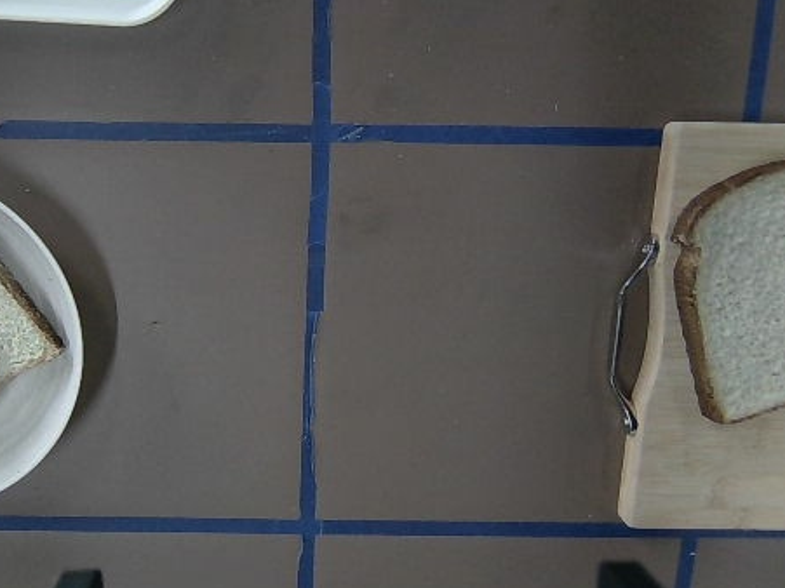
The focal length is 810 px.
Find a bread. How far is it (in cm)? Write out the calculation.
Position in the image: (756, 279)
Edges: (755, 167), (755, 414)
Size in pixels = 414 - 167 = 247 px
True size ≈ 13.8 cm
Depth = focal length × true size / size in pixels = 810 × 13.8 / 247 = 45.3 cm
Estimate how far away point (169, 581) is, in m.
0.506
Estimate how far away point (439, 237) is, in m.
0.457
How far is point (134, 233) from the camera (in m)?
0.457
